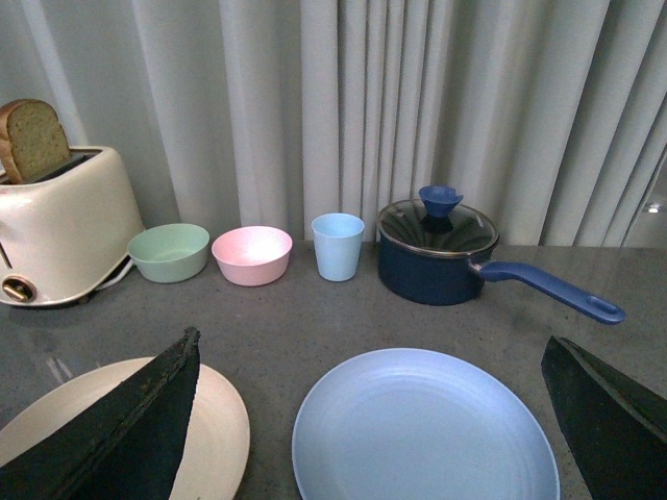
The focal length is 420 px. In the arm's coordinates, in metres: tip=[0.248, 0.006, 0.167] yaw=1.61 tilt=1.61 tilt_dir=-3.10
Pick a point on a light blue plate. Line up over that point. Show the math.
Light blue plate: pixel (422, 431)
Spot straight below the gripper: below the image
Error right in the image ≈ 0.069 m
Error up in the image ≈ 0.191 m
Image right, in the arm's axes = (cos(yaw), sin(yaw)) = (cos(1.61), sin(1.61)) = (-0.039, 0.999)
Image up, in the arm's axes = (-sin(yaw), cos(yaw)) = (-0.999, -0.039)
Move = error right · image right + error up · image up = 0.069 · (-0.039, 0.999) + 0.191 · (-0.999, -0.039) = (-0.194, 0.061) m
New position = tip + move = (0.248, 0.006) + (-0.194, 0.061) = (0.054, 0.067) m
Length of the move = √((-0.194)² + 0.061²) = 0.203 m
Already lined up (within 0.02 m)? 0.203 ≥ 0.02, so no
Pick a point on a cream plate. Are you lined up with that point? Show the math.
Cream plate: pixel (214, 427)
Spot straight below the gripper: below the image
Error right in the image ≈ -0.126 m
Error up in the image ≈ 0.183 m
Image right, in the arm's axes = (cos(yaw), sin(yaw)) = (cos(1.61), sin(1.61)) = (-0.039, 0.999)
Image up, in the arm's axes = (-sin(yaw), cos(yaw)) = (-0.999, -0.039)
Move = error right · image right + error up · image up = -0.126 · (-0.039, 0.999) + 0.183 · (-0.999, -0.039) = (-0.178, -0.133) m
New position = tip + move = (0.248, 0.006) + (-0.178, -0.133) = (0.070, -0.127) m
Length of the move = √((-0.178)² + (-0.133)²) = 0.222 m
Lined up (within 0.02 m)? 0.222 ≥ 0.02, so no
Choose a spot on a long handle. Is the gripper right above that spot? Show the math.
Long handle: pixel (552, 291)
Spot straight below the gripper: below the image
Error right in the image ≈ 0.226 m
Error up in the image ≈ 0.306 m
Image right, in the arm's axes = (cos(yaw), sin(yaw)) = (cos(1.61), sin(1.61)) = (-0.039, 0.999)
Image up, in the arm's axes = (-sin(yaw), cos(yaw)) = (-0.999, -0.039)
Move = error right · image right + error up · image up = 0.226 · (-0.039, 0.999) + 0.306 · (-0.999, -0.039) = (-0.315, 0.214) m
New position = tip + move = (0.248, 0.006) + (-0.315, 0.214) = (-0.067, 0.220) m
Length of the move = √((-0.315)² + 0.214²) = 0.381 m
Lined up (within 0.02 m)? 0.381 ≥ 0.02, so no
